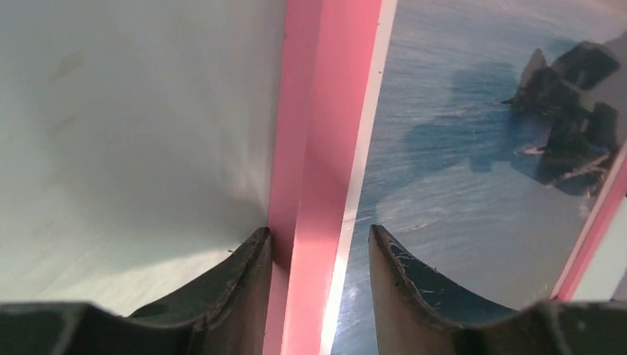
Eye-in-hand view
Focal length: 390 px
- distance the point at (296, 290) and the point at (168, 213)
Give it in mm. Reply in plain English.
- I'd say 59 millimetres.
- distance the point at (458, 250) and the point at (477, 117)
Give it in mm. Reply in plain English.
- I'd say 83 millimetres.
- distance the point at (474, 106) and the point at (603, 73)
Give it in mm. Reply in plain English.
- I'd say 126 millimetres.
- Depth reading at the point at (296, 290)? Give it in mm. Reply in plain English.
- 152 millimetres.
